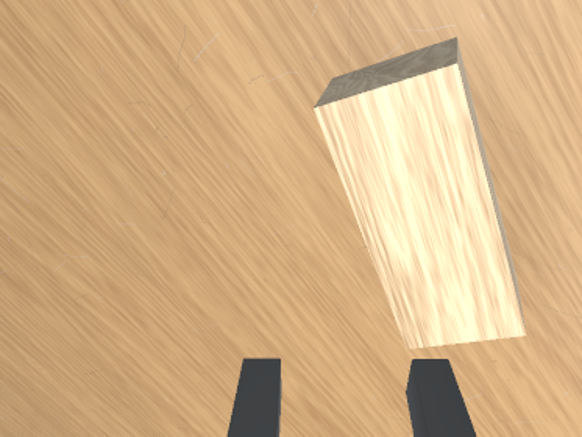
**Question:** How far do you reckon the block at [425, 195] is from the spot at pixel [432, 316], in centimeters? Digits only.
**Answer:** 5.3

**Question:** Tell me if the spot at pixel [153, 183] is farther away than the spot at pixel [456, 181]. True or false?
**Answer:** true

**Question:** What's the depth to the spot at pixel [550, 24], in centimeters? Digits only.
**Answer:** 17.3

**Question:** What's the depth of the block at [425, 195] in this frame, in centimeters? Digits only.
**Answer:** 17.9

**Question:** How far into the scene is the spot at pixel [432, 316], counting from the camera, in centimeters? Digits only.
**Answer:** 20.5

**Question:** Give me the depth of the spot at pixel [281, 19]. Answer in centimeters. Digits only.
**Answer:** 19.5

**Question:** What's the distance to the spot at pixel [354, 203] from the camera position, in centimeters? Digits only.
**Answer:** 18.8

